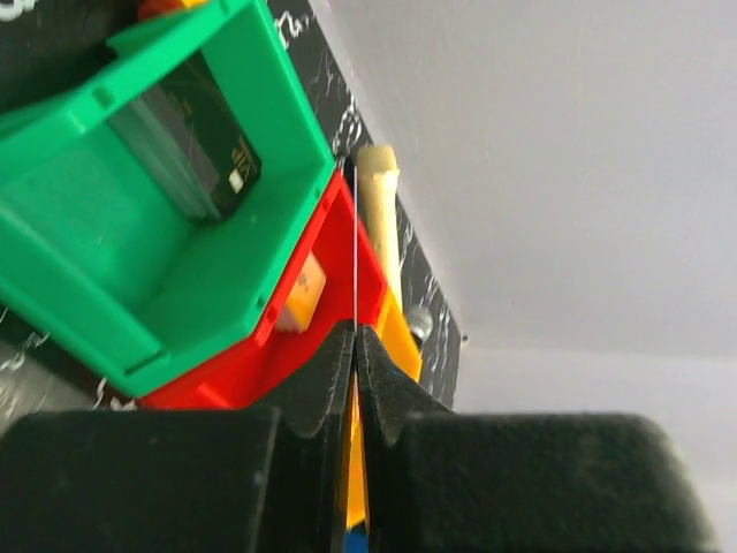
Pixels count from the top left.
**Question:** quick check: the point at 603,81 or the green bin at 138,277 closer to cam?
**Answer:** I'd say the green bin at 138,277.

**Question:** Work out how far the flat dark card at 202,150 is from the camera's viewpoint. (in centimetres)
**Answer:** The flat dark card at 202,150 sits about 25.9 centimetres away.

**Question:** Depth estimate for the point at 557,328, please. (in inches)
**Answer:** Maybe 34.8 inches.

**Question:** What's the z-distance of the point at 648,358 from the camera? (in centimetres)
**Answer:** The camera is 86.7 centimetres from the point at 648,358.

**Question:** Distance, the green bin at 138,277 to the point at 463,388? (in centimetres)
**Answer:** 82.3 centimetres or so.

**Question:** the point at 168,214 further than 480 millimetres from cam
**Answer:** no

